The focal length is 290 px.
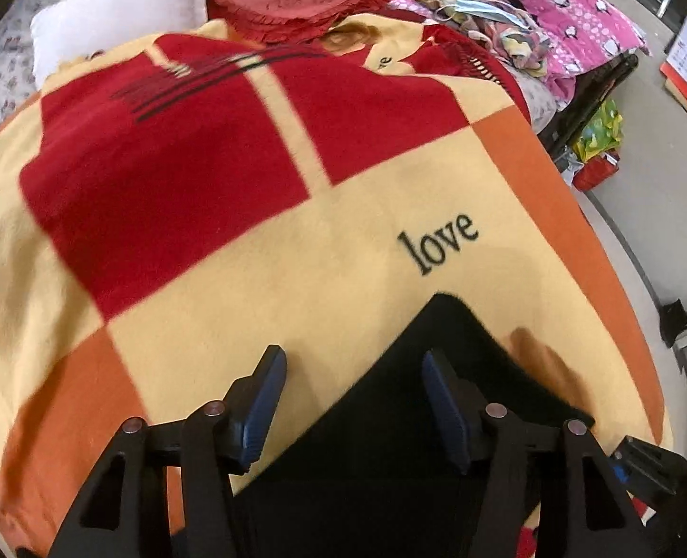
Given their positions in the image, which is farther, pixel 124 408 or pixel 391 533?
pixel 124 408

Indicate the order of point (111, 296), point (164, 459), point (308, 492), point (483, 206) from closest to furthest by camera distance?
1. point (164, 459)
2. point (308, 492)
3. point (111, 296)
4. point (483, 206)

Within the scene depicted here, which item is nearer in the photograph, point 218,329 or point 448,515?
point 448,515

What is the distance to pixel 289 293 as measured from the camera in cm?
13.5

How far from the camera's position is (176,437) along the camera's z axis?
6.8 cm

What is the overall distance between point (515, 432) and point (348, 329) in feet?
0.29

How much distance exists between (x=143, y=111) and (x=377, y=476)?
7.22 inches

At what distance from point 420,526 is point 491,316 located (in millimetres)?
117

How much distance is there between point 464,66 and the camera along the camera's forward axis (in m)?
0.33

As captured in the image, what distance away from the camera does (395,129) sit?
0.15 metres

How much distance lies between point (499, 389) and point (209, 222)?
0.15m

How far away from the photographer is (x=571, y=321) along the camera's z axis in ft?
0.50

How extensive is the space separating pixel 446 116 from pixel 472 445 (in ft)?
0.63

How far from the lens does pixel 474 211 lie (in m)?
0.17

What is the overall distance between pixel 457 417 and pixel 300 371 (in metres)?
0.07

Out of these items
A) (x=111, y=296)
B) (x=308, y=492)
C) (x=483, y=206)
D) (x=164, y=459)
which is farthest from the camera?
(x=483, y=206)

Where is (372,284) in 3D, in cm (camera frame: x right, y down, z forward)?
(1.5, 0.3, 14.6)

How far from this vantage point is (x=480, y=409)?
0.242ft

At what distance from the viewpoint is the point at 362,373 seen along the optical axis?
0.422ft

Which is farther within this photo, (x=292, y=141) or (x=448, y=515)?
(x=292, y=141)

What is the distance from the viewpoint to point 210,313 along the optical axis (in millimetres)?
125

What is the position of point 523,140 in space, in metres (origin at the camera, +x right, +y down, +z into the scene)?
(0.147, -0.115, 0.189)

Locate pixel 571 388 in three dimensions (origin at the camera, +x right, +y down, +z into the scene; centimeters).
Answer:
(14.6, 7.0, 13.6)
